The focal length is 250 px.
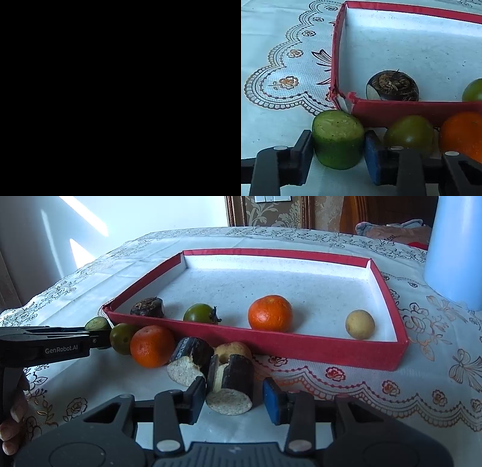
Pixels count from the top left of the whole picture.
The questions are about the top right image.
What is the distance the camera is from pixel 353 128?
0.14 meters

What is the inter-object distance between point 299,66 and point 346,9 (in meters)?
0.11

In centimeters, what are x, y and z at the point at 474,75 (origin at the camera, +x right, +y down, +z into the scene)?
(13.0, -2.4, 26.9)

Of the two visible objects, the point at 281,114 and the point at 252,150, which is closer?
the point at 252,150

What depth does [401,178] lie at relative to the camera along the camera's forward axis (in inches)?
3.18

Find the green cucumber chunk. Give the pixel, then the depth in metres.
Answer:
(337, 143), 0.139 metres

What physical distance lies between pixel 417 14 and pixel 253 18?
237mm

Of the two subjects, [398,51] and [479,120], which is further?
[398,51]

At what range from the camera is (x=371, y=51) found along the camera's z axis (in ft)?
0.93

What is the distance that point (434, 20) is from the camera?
1.097ft

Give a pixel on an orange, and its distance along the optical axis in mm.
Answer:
(467, 141), 154 mm

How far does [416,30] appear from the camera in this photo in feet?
1.11

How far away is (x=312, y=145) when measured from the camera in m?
0.14

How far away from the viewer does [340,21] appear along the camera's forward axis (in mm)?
268

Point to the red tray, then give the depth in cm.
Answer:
(419,109), 17.2 cm

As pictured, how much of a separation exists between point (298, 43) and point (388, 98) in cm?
14.9

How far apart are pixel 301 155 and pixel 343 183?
0.172ft

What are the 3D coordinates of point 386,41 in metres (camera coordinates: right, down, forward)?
(0.032, -0.069, 0.306)

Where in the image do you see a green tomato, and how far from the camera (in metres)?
(409,133), 0.156 metres

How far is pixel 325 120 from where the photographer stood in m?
0.15

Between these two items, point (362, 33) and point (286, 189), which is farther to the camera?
point (362, 33)
